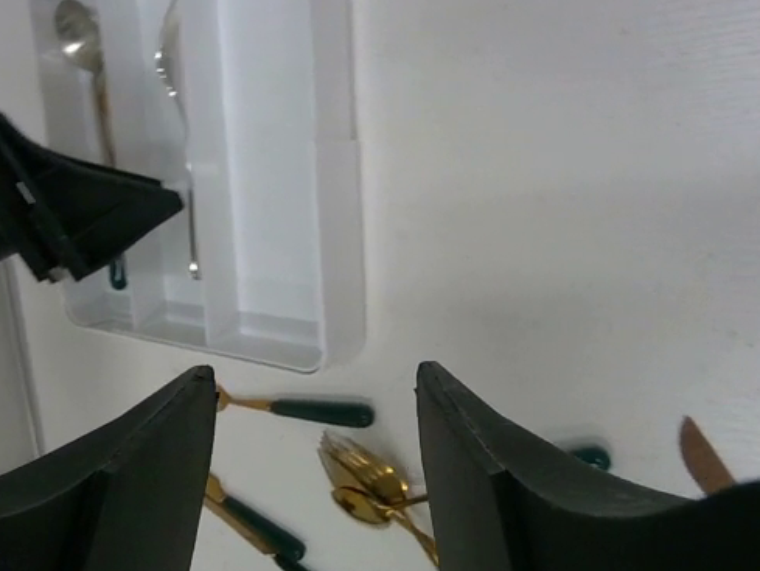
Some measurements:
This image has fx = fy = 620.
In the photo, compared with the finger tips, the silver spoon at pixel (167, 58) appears higher.
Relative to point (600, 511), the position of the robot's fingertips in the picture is higher.
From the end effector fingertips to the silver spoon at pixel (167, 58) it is 35 centimetres.
